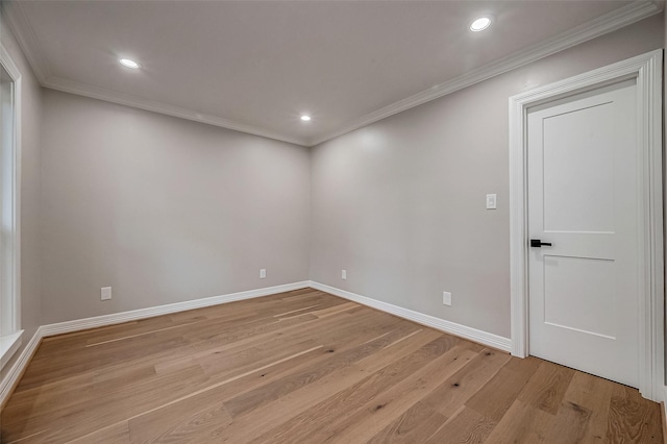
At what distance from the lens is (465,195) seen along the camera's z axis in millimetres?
2510

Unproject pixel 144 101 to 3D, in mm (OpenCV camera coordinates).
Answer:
(-2051, -1305, 2955)

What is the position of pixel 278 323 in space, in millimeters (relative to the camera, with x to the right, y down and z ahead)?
(-573, 1065, 2855)

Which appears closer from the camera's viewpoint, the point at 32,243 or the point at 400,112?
the point at 32,243

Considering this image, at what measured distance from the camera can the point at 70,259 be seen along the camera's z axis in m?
2.63

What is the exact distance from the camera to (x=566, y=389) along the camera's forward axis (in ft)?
5.68

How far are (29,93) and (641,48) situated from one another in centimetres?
434

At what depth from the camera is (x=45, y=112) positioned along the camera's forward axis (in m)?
2.53

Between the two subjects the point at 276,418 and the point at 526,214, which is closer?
the point at 276,418

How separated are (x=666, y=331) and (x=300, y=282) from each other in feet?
12.2

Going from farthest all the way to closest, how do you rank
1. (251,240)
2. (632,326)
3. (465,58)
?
(251,240)
(465,58)
(632,326)

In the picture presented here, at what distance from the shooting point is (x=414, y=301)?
2945 millimetres

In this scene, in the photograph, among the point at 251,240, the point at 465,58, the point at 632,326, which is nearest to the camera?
the point at 632,326

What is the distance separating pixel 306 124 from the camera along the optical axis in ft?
12.1

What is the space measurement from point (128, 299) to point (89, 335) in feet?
1.45

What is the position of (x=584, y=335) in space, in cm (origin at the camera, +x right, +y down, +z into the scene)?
(176, 79, 192)

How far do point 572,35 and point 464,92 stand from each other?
2.57 ft

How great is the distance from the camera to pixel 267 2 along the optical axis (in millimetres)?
1651

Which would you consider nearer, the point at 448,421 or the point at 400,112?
the point at 448,421

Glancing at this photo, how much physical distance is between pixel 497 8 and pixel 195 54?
2168 millimetres

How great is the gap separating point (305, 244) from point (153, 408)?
3010 millimetres

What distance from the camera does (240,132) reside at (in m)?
3.74

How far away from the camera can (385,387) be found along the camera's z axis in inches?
69.3
